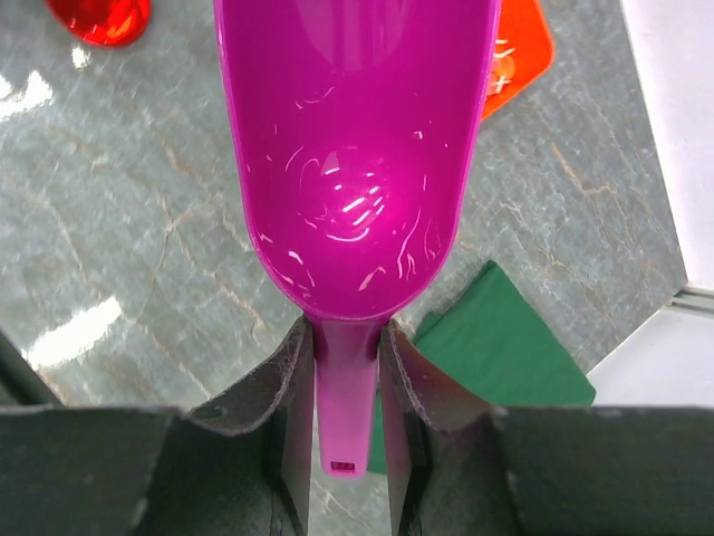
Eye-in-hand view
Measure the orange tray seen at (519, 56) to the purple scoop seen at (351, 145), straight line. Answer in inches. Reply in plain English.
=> Straight-line distance, the orange tray seen at (519, 56) to the purple scoop seen at (351, 145): 16.1 in.
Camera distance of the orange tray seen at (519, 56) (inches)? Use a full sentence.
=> Seen from the camera, the orange tray seen at (519, 56) lies at a depth of 17.2 in.
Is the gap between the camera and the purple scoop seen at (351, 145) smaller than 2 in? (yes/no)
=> no
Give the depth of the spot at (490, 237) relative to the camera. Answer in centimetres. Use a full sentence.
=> The spot at (490, 237) lies at roughly 47.4 cm from the camera.
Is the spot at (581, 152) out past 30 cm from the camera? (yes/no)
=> yes
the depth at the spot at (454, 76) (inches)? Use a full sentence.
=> Relative to the camera, the spot at (454, 76) sits at a depth of 3.9 in.
